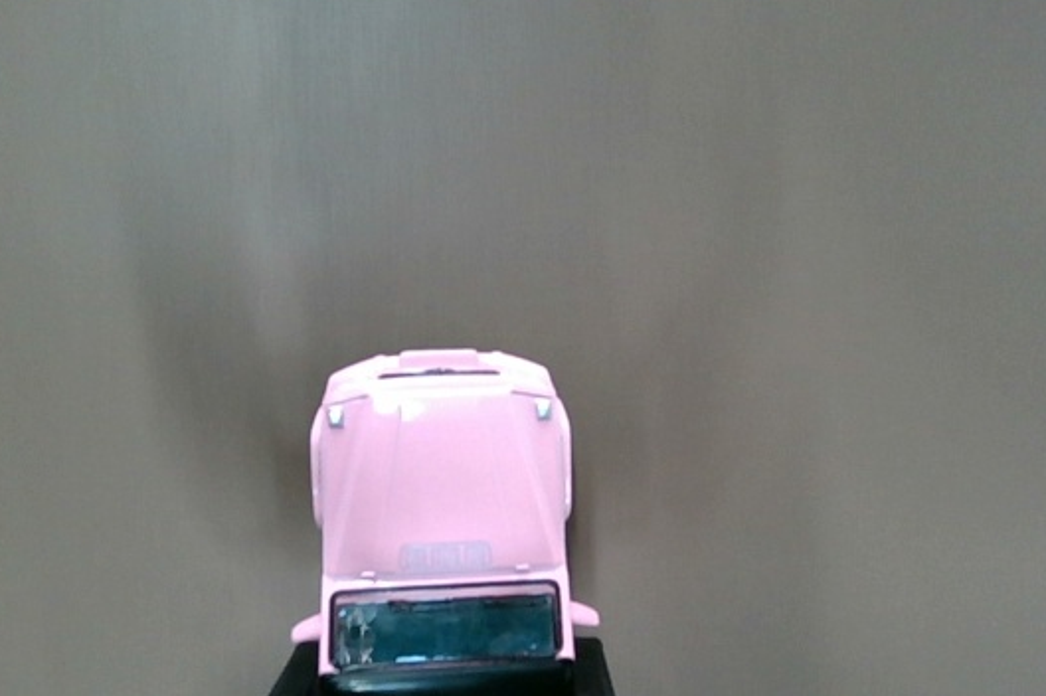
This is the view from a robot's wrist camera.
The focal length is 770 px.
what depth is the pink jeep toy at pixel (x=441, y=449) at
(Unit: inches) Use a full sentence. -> The estimated depth of the pink jeep toy at pixel (x=441, y=449) from the camera is 5.5in.
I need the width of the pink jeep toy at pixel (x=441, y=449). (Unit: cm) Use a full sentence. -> Side to side, the width of the pink jeep toy at pixel (x=441, y=449) is about 4.9cm.
